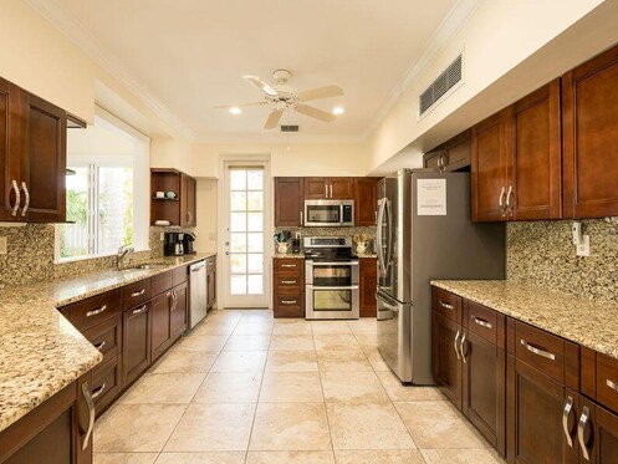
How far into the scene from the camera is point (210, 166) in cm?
515

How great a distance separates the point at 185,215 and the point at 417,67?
339cm

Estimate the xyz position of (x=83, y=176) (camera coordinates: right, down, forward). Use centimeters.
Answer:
(-329, -82, 483)

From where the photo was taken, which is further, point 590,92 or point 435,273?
point 435,273

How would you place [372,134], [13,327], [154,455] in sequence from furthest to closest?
1. [372,134]
2. [154,455]
3. [13,327]

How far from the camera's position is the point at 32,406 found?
2.59 feet

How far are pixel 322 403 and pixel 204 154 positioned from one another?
13.0 ft

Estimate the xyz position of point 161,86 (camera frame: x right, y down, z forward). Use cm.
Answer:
(-149, -146, 332)

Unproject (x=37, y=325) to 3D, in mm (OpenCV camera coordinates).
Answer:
(-1110, 380, 1362)

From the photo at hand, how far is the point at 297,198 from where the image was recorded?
205 inches

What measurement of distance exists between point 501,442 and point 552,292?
0.98m

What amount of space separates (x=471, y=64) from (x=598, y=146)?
87cm

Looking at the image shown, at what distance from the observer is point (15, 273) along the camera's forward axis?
222 centimetres

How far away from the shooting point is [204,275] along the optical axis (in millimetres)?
4613

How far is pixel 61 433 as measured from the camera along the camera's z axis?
99cm

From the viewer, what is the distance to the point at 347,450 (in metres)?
2.03

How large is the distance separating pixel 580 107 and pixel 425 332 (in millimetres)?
1836

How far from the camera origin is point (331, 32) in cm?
244

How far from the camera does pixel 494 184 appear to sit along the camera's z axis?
7.95 ft

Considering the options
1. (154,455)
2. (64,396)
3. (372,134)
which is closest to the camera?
(64,396)

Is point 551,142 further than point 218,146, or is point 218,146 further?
point 218,146

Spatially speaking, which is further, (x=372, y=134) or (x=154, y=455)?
(x=372, y=134)

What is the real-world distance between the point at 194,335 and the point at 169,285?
969 mm
